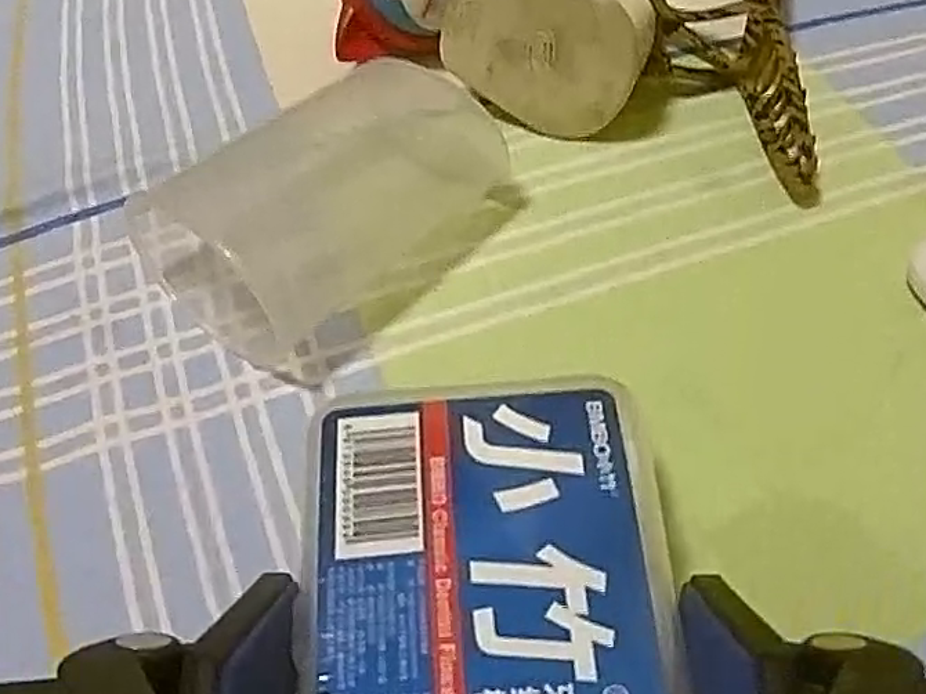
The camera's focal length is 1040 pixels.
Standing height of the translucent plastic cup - 3 cm
